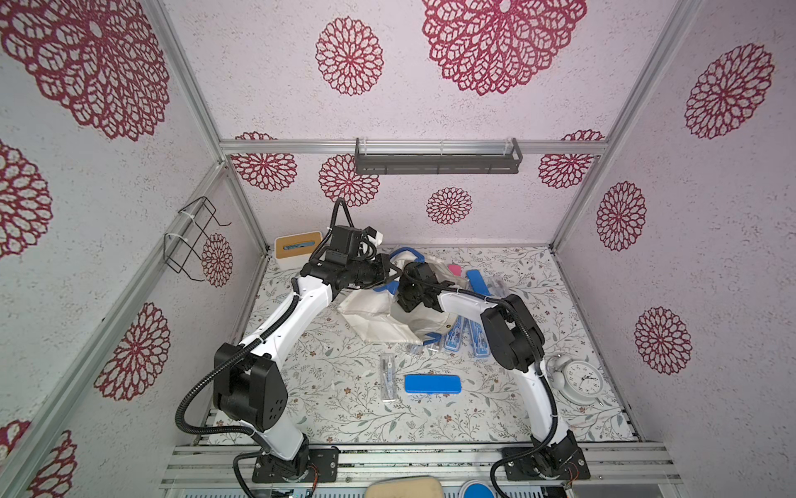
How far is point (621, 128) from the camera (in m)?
0.891
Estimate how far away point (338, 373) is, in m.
0.915
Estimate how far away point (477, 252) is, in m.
1.226
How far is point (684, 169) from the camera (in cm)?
72.3
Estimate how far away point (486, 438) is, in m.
0.800
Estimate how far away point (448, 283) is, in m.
0.816
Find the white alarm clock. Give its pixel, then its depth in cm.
(585, 386), 84.3 cm
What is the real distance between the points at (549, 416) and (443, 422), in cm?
28.5
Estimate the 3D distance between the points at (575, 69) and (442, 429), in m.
1.006
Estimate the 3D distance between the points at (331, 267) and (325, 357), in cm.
44.5
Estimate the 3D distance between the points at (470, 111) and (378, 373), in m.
0.802
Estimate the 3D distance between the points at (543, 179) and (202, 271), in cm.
113.5
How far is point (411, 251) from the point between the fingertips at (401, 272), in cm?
8.1
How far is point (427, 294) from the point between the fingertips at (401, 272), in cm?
9.2
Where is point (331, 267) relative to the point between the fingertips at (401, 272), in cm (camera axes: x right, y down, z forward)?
-14.0, -0.8, -20.9
